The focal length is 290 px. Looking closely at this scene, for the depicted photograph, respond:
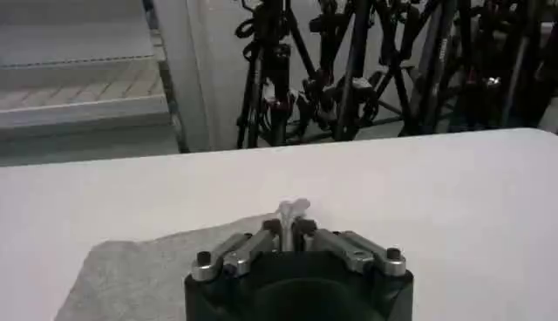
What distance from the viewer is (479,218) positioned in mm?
210

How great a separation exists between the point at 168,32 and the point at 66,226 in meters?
0.874

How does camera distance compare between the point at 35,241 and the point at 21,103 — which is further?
the point at 21,103

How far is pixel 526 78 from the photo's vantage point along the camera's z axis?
2.851ft

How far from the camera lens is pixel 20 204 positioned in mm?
233

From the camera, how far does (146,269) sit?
182mm

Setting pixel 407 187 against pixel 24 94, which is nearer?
pixel 407 187

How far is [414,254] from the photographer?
186 mm

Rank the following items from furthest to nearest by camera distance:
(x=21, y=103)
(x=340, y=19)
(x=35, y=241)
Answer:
(x=340, y=19), (x=21, y=103), (x=35, y=241)

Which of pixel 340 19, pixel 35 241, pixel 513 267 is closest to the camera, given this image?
pixel 513 267

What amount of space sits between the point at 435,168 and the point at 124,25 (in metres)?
0.996

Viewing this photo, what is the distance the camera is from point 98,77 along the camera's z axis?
68.3 centimetres

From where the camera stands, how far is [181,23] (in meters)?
0.949

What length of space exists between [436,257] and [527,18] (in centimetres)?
101.6

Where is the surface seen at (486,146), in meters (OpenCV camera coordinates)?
(0.203, -0.019, 0.284)

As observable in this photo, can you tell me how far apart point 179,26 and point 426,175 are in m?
0.951

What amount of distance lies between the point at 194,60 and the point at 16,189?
34.68 inches

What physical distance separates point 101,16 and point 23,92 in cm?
38.7

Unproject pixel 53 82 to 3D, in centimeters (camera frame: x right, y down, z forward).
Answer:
(-53.5, -19.5, 66.7)

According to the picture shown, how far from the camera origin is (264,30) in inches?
25.17

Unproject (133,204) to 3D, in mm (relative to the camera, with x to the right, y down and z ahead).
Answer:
(-120, 31, 231)

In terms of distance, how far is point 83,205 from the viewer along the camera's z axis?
0.232m

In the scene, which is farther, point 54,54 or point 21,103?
point 54,54
